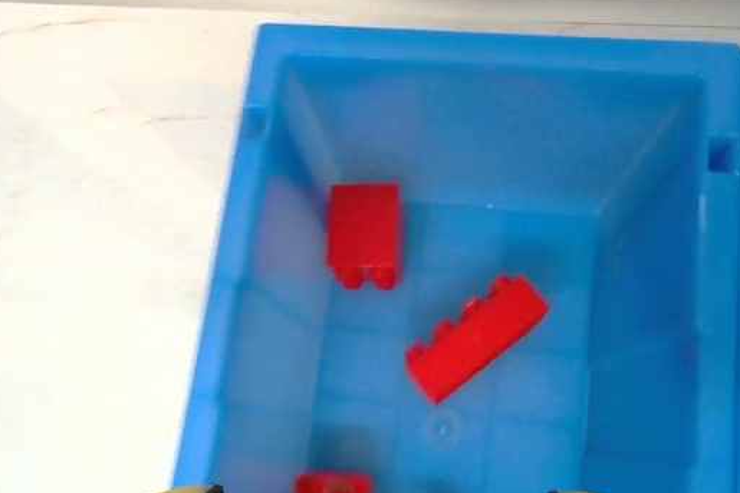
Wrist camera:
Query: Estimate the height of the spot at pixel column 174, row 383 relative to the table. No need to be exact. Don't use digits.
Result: Zero centimetres.
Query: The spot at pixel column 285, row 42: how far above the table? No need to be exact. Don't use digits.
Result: Eleven centimetres.
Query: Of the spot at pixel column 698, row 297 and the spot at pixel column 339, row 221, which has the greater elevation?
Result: The spot at pixel column 698, row 297.
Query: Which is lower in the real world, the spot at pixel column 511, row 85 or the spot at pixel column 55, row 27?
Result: The spot at pixel column 55, row 27.
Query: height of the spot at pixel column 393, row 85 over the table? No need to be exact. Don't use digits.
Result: Ten centimetres.
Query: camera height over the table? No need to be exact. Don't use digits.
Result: Twenty-seven centimetres.
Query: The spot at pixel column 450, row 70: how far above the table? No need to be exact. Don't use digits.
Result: Eleven centimetres.
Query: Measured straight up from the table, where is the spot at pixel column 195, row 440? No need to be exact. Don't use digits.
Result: Eleven centimetres.
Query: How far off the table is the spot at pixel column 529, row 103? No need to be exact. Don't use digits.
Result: Ten centimetres.
